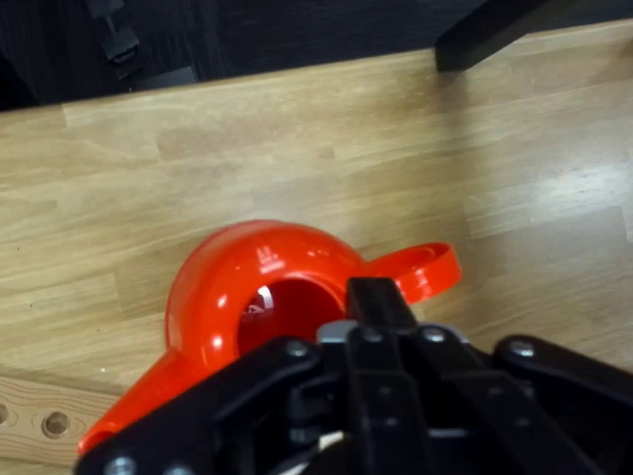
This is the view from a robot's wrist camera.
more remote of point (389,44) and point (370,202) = point (389,44)
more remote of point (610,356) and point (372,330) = point (610,356)
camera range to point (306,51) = 1066 mm
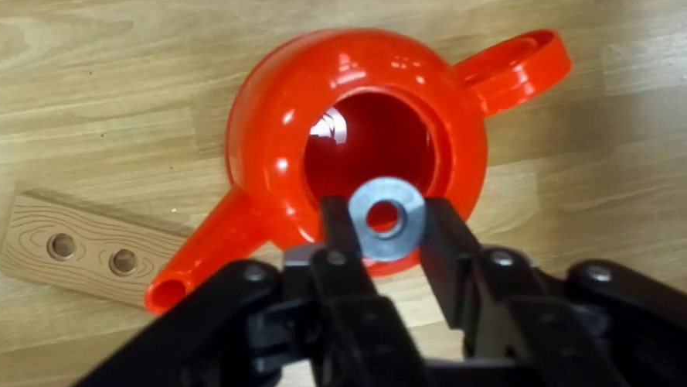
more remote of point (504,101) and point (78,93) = point (78,93)
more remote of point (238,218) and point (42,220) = point (42,220)
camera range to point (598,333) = 122 mm
